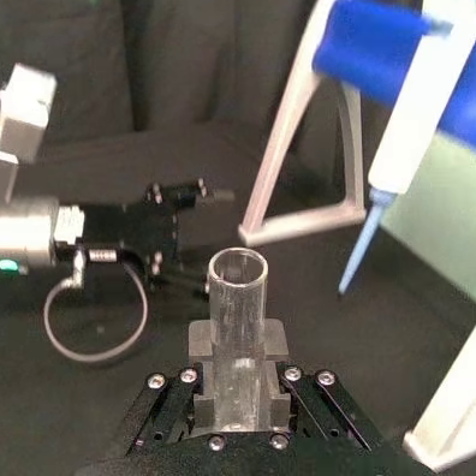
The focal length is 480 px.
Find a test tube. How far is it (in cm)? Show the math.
Position in the image: (237, 268)
Edge pixels: (212, 339), (263, 339)
Size in pixels = 263 - 212 = 51 px
Physical size ~ 1.5 cm
Depth = focal length * physical size / size in pixels = 480 * 1.5 / 51 = 14.1 cm
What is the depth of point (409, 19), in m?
0.366
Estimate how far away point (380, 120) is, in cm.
81.7
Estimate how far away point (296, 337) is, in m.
0.445
